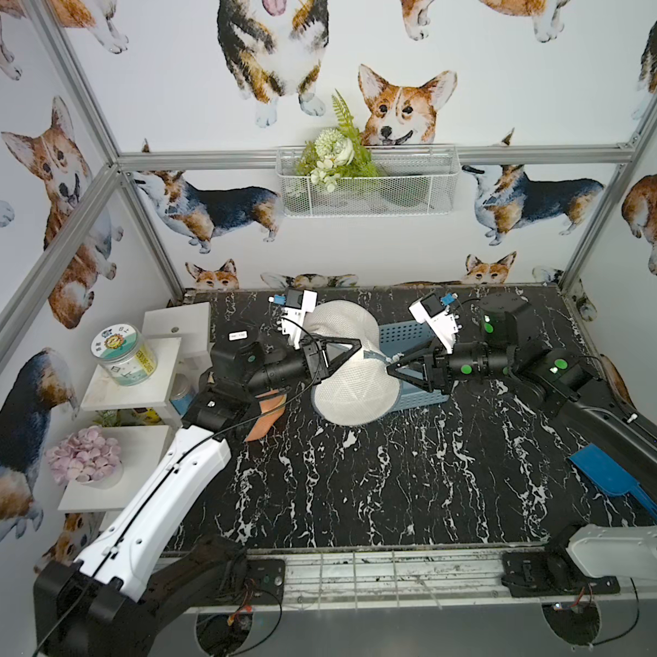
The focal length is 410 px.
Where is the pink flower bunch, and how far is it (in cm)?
(87, 455), 64.2 cm
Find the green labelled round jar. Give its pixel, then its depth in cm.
(125, 356), 70.6 cm
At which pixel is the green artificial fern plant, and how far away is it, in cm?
(338, 153), 78.9 cm
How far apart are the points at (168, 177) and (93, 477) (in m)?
0.693
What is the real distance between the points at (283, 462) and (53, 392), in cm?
45.7
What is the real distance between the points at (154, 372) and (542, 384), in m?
0.674
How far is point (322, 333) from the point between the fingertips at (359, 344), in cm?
6.3
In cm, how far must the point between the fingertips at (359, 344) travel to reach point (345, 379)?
6.5
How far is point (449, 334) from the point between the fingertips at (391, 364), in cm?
11.1
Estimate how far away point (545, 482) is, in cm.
87.2
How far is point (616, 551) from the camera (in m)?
0.561
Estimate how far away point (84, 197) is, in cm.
83.5
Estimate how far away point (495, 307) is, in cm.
55.3
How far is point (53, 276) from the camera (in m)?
0.711
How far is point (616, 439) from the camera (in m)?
0.473
